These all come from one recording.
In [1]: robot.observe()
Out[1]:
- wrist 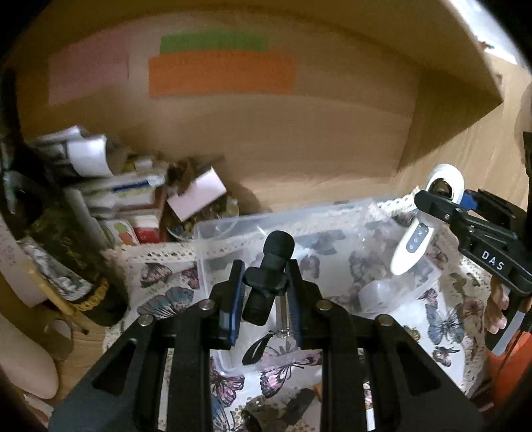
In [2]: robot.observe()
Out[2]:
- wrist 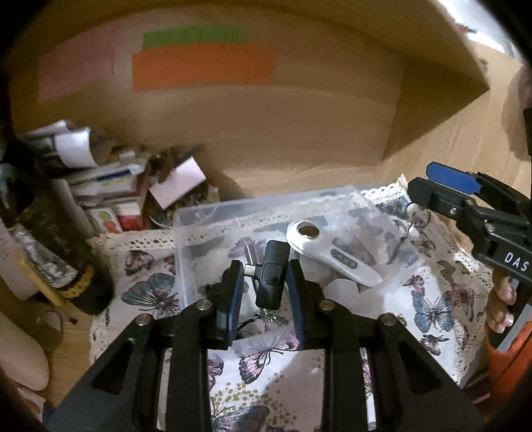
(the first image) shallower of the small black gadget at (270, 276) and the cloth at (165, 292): small black gadget
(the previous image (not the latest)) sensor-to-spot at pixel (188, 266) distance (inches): 9.5
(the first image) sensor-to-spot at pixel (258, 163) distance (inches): 12.9
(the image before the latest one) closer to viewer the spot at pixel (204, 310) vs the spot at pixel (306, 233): spot at pixel (204, 310)
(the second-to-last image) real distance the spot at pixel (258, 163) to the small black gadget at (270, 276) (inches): 9.8
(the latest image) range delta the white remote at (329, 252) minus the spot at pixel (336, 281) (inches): 1.9
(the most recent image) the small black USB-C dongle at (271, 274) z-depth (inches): 4.8
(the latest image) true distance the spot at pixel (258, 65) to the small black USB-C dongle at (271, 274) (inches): 11.2
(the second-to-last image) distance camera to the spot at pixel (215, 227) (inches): 9.1
